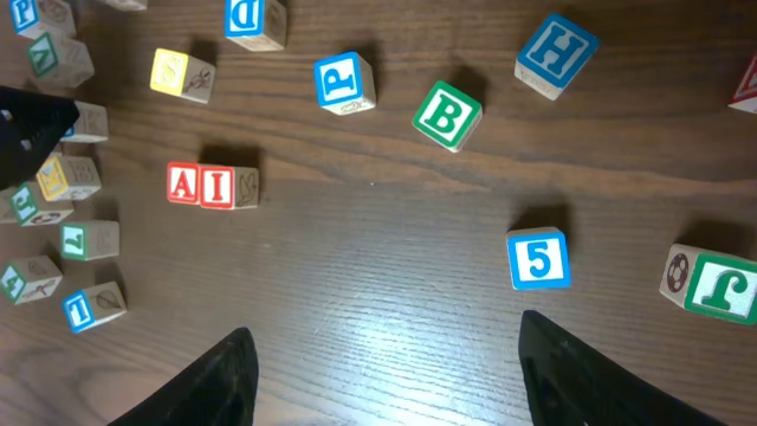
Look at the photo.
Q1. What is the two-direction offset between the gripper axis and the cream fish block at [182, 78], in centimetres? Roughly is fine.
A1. 14 centimetres left; 4 centimetres up

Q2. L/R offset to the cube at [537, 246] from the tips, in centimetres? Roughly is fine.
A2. 9 centimetres right

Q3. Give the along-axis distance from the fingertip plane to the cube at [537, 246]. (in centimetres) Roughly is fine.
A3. 11 centimetres

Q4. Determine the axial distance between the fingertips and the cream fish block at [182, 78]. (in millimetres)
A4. 216 millimetres

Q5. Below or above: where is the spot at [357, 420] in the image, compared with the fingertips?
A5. below

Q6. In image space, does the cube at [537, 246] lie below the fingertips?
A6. no

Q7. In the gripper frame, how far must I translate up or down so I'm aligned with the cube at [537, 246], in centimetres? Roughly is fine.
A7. 3 centimetres down

